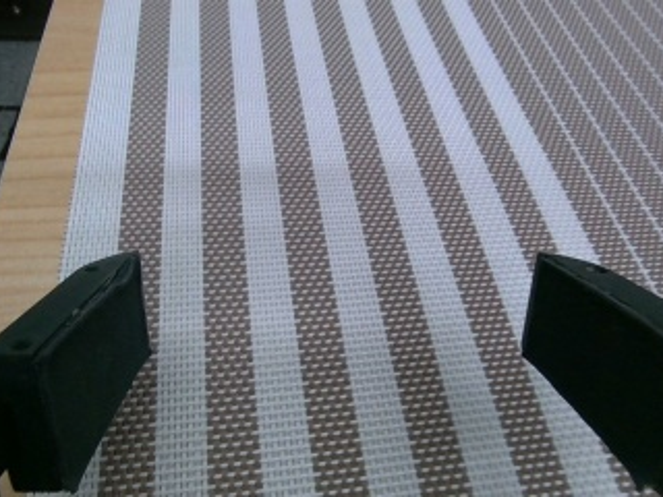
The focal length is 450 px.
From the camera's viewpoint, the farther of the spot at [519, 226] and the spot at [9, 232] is the spot at [519, 226].
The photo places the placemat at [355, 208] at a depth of 0.135 m.
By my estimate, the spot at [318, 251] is 0.126 m from the camera.
